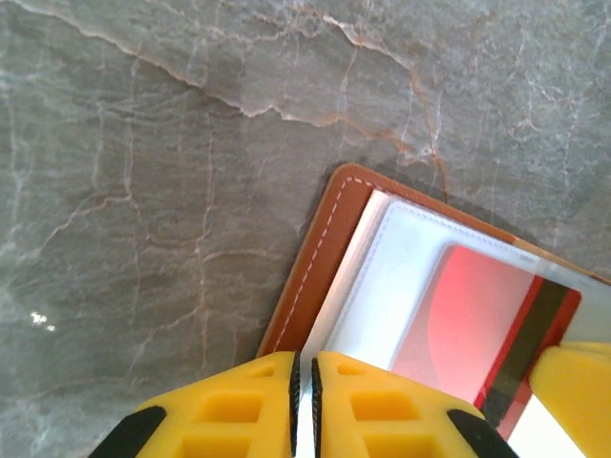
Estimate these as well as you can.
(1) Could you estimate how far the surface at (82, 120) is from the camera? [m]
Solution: Roughly 0.070 metres from the viewpoint.
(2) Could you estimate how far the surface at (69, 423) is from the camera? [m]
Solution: Roughly 0.086 metres from the viewpoint.
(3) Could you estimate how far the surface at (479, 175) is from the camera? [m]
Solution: Roughly 0.102 metres from the viewpoint.
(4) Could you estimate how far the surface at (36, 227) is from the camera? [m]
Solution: Roughly 0.073 metres from the viewpoint.
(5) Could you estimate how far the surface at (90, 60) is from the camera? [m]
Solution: Roughly 0.068 metres from the viewpoint.
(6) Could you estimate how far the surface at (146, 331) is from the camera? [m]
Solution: Roughly 0.086 metres from the viewpoint.
